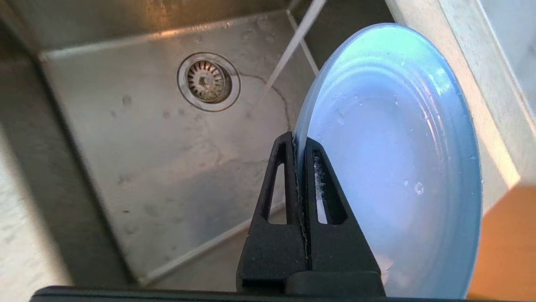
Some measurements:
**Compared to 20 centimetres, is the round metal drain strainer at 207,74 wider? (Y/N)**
N

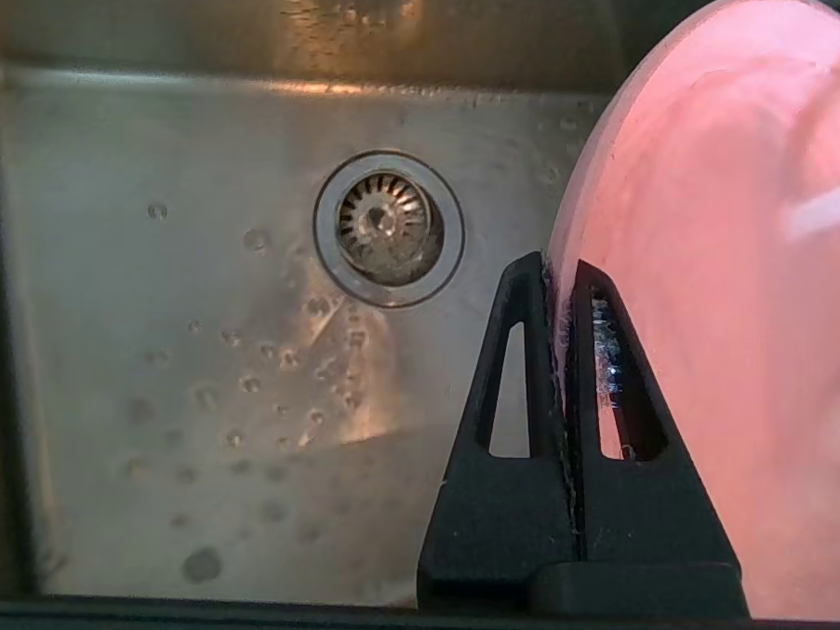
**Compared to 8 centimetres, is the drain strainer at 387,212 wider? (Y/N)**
Y

